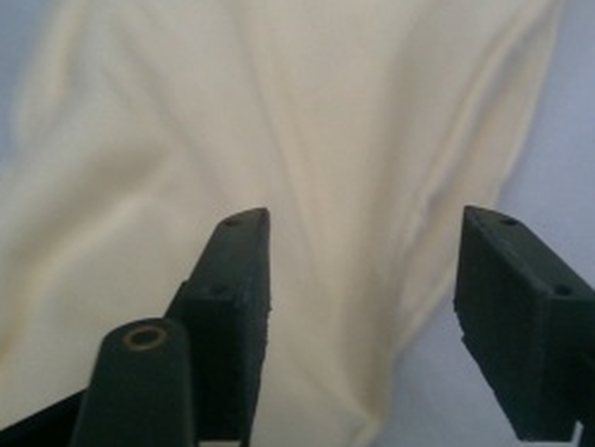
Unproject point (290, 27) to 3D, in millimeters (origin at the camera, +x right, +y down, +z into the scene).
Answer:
(-2, -69, 183)

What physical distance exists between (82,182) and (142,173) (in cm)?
1.7

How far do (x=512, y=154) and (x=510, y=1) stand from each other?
0.200 ft

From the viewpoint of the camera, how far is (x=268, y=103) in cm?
17.0

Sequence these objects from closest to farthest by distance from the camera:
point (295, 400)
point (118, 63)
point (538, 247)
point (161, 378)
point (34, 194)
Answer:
1. point (161, 378)
2. point (538, 247)
3. point (295, 400)
4. point (34, 194)
5. point (118, 63)

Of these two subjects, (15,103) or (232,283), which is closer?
(232,283)

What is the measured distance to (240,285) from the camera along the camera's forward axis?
0.076 metres

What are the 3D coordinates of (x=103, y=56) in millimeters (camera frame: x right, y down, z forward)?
(-65, -57, 176)

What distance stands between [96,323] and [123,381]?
0.079 metres

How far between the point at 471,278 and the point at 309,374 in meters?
0.057

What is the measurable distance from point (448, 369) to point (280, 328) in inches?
1.88

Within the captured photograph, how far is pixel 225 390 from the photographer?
0.242ft

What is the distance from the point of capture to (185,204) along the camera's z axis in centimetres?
15.1

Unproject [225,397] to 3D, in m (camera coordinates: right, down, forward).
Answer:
(-0.010, 0.025, 0.074)

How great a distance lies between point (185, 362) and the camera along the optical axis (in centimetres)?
6.5

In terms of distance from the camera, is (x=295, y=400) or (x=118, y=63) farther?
(x=118, y=63)

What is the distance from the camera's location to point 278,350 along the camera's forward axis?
13.5 centimetres

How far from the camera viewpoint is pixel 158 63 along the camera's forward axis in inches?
6.85

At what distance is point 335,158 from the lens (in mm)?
160

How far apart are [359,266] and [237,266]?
7.2cm

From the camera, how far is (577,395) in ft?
0.231

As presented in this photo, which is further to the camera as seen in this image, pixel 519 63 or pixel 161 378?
pixel 519 63

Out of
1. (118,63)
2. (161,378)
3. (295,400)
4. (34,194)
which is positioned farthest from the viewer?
(118,63)
